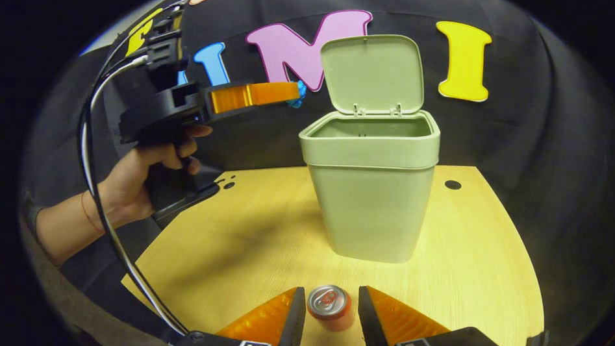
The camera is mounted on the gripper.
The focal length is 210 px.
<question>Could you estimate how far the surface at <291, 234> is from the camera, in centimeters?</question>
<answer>50.1 centimeters</answer>
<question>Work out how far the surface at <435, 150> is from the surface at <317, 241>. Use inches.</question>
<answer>13.7 inches</answer>
